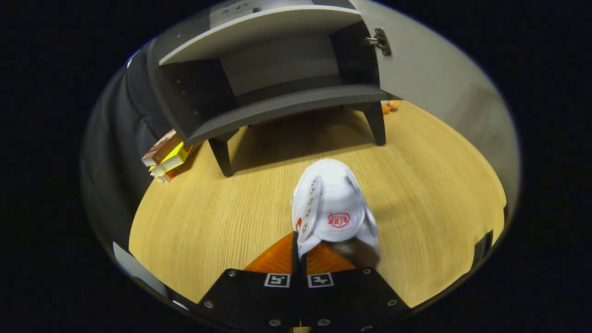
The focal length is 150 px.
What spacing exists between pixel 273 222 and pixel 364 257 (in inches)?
5.27

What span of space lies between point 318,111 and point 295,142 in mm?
175

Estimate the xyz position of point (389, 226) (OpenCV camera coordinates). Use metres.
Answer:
(0.116, 0.081, 0.161)

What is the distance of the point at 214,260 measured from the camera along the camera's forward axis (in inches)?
6.42

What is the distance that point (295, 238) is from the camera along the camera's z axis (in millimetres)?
130

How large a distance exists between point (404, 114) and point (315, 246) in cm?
45.6

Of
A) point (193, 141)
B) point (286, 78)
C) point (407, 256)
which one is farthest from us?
point (286, 78)

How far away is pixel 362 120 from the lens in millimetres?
344

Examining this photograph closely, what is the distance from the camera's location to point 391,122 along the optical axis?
0.316 m

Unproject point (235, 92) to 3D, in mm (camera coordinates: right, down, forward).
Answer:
(-195, -278, 367)

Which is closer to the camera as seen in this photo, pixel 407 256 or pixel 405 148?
pixel 407 256

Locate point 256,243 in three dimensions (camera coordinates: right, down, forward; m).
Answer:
(-0.060, 0.112, 0.180)

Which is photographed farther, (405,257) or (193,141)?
(193,141)

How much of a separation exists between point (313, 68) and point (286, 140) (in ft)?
0.890

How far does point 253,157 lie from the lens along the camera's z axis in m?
0.317

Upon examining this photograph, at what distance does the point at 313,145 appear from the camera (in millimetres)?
306

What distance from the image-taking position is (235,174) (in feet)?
0.951

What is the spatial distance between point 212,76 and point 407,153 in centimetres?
48.4

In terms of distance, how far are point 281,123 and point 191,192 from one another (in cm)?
31.4

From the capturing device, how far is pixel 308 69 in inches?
13.38

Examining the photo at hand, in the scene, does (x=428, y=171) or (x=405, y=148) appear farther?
(x=405, y=148)

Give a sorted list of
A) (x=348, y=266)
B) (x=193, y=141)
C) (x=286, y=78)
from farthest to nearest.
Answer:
1. (x=286, y=78)
2. (x=193, y=141)
3. (x=348, y=266)

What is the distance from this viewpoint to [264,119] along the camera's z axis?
19.3 centimetres
